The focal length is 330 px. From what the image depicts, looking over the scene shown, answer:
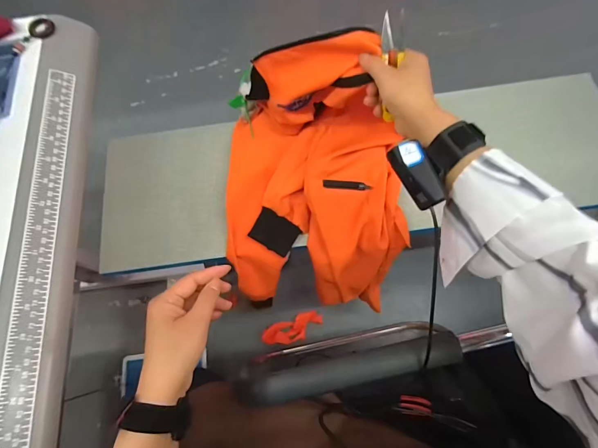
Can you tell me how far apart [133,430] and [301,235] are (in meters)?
0.369

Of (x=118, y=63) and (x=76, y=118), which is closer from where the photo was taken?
(x=76, y=118)

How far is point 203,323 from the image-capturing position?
323 millimetres

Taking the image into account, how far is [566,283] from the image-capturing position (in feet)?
0.842

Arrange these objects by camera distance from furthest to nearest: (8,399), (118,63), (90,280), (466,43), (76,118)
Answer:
(466,43), (118,63), (90,280), (76,118), (8,399)

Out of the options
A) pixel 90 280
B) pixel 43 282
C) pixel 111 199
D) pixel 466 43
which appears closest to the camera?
pixel 43 282

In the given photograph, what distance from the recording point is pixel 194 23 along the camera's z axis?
51.27 inches

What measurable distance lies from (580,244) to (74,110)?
1.686 feet

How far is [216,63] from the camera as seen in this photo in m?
1.362

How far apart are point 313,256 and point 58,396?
15.58 inches

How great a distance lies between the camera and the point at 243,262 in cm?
58.4

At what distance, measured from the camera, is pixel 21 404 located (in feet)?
0.900

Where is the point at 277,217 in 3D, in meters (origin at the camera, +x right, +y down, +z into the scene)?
(-0.036, -0.011, 0.565)

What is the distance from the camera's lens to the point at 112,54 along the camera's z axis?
1.248 meters

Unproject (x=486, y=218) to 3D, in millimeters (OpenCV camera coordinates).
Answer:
(171, -5, 299)

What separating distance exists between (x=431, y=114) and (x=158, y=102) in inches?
51.93

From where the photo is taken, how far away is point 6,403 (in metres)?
0.272

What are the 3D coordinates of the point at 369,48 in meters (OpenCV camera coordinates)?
(0.086, -0.214, 0.399)

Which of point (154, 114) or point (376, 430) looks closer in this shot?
point (376, 430)

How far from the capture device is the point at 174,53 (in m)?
1.311

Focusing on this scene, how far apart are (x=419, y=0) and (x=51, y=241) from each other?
5.932 feet

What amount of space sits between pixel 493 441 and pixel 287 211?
43.3 cm

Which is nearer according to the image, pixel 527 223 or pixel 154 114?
pixel 527 223
